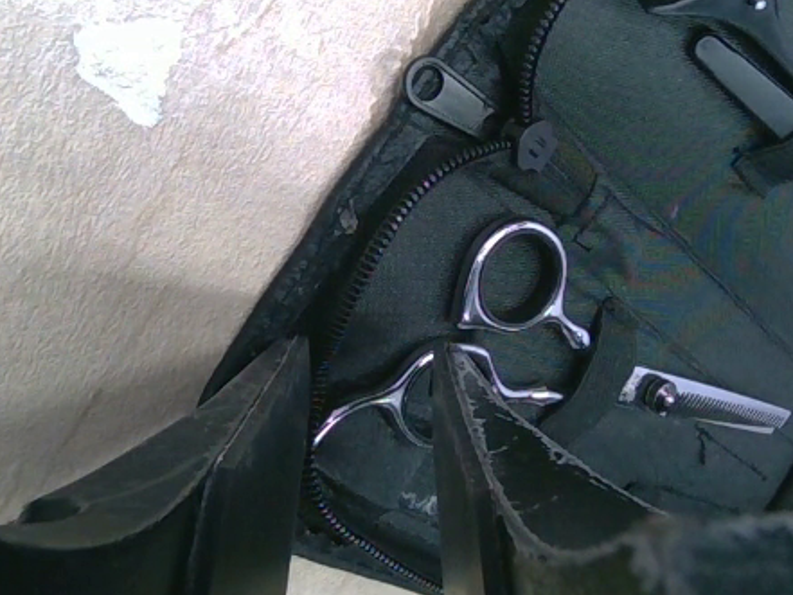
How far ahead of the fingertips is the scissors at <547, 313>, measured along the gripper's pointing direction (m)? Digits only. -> 0.023
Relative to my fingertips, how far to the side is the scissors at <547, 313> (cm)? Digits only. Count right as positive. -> +4.0
